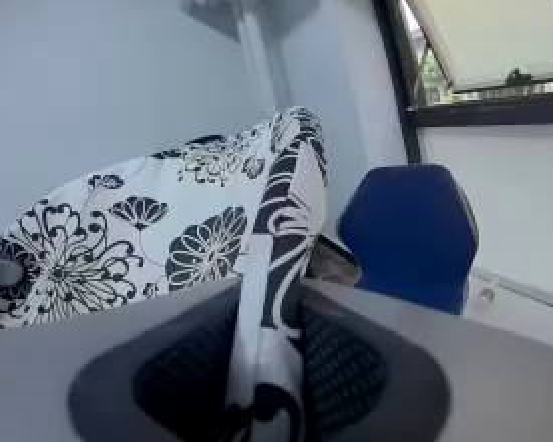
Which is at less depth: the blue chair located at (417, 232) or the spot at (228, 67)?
blue chair located at (417, 232)
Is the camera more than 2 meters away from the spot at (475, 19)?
no
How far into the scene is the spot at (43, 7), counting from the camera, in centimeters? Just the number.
135.4
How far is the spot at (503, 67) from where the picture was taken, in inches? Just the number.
40.8
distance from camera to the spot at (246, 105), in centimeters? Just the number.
205.5
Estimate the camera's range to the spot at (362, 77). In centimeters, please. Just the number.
125.4
